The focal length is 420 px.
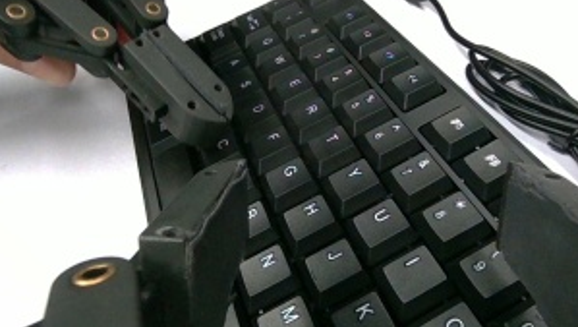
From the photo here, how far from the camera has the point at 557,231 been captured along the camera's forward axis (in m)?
0.068

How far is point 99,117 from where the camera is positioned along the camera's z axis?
236mm

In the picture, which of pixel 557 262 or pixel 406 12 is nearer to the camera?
pixel 557 262

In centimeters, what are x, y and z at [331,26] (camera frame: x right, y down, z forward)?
(2.1, -6.6, 20.0)

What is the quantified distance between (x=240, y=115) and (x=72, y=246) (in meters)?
0.089

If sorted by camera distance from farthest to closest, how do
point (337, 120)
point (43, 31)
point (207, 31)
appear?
point (207, 31), point (337, 120), point (43, 31)

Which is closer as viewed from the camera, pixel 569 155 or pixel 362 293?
pixel 362 293

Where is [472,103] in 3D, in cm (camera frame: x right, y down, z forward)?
(6.8, -2.2, 14.8)

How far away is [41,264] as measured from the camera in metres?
0.183

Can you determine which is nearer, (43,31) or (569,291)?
(569,291)

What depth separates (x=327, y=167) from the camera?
14.9 centimetres

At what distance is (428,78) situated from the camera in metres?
0.158

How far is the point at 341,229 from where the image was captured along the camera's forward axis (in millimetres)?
132

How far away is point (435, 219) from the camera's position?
0.122 m

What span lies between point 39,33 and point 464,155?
0.475ft

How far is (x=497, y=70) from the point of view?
0.174 metres

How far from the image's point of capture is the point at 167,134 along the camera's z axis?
0.186 metres

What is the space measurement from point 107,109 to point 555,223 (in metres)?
0.226

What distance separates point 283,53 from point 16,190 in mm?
145

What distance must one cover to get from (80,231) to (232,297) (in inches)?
3.62

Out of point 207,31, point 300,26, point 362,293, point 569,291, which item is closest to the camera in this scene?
point 569,291

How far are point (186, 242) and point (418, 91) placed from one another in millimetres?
119

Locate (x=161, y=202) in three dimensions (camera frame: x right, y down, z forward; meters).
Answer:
(-0.048, 0.015, 0.165)
